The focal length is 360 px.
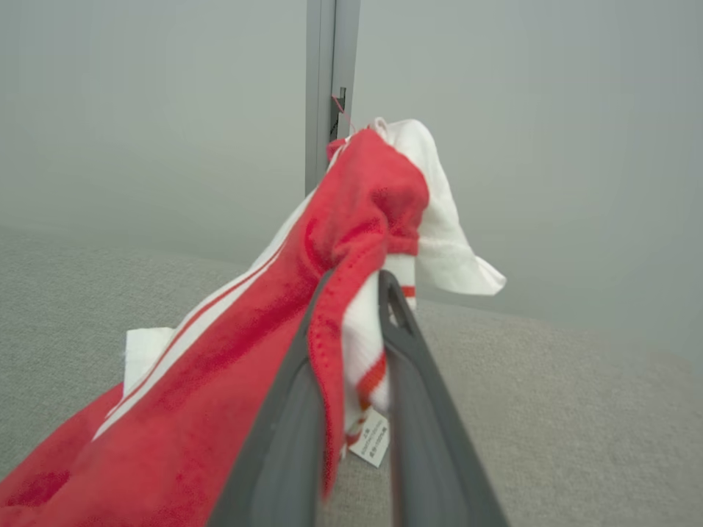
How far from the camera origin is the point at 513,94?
44.8 cm

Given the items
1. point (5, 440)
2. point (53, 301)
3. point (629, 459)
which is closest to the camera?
point (5, 440)

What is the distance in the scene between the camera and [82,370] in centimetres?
24.4

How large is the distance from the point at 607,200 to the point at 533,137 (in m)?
0.145

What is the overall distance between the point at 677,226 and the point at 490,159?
288mm

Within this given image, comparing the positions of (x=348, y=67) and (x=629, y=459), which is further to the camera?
(x=348, y=67)

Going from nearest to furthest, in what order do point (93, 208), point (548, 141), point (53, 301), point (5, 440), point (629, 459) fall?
point (5, 440) → point (629, 459) → point (53, 301) → point (548, 141) → point (93, 208)

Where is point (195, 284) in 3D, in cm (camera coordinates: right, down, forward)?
(-15.0, 2.0, 35.0)

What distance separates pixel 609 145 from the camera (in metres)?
0.455

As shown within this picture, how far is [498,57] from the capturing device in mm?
431

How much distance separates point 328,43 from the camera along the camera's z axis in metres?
0.466

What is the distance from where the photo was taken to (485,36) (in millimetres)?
422

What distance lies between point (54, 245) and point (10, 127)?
0.421 metres

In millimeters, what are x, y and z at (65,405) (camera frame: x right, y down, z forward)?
(-175, 87, 220)

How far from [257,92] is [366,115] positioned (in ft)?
0.521

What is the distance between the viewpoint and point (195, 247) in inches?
26.61

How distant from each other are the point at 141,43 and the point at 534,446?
0.661 m

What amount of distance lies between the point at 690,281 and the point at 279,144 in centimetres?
66.6

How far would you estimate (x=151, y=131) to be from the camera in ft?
1.877

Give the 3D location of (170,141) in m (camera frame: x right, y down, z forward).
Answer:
(-0.287, -0.195, 0.575)

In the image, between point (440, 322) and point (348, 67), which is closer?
point (440, 322)

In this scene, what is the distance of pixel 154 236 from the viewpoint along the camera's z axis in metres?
0.682

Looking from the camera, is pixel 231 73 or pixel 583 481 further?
pixel 231 73
